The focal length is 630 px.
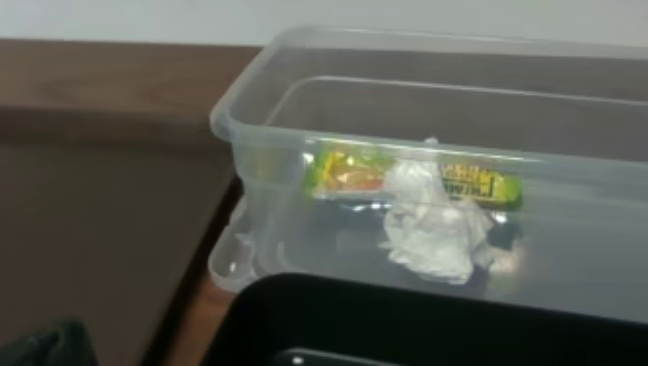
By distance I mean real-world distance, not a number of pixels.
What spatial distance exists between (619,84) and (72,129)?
1.252 feet

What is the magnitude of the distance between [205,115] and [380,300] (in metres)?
0.27

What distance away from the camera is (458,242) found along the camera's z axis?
1.006 ft

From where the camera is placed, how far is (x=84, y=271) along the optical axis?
36.3cm

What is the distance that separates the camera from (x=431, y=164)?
27.6 cm

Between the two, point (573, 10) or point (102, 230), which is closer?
point (102, 230)

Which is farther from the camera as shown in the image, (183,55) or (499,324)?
(183,55)

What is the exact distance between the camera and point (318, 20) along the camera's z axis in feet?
1.94

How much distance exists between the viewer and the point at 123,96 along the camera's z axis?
1.779 feet

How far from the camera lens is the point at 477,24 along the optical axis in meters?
0.57

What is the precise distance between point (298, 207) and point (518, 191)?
107 millimetres

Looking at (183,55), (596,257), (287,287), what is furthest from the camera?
(183,55)

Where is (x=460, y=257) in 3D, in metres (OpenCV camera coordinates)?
(0.067, 0.036, 0.306)

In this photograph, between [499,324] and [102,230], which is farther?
[102,230]

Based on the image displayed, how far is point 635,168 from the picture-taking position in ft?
0.82

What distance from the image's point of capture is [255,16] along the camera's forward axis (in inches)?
23.63

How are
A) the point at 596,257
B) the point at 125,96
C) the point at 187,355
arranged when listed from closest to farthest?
the point at 187,355, the point at 596,257, the point at 125,96

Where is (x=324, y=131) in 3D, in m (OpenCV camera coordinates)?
(0.001, -0.032, 0.392)

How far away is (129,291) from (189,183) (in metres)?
0.10

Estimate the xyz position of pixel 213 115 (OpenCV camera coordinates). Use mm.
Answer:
(-50, -31, 298)

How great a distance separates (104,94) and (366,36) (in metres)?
0.27

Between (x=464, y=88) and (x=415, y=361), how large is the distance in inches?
6.49

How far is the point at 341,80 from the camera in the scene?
37.7 centimetres
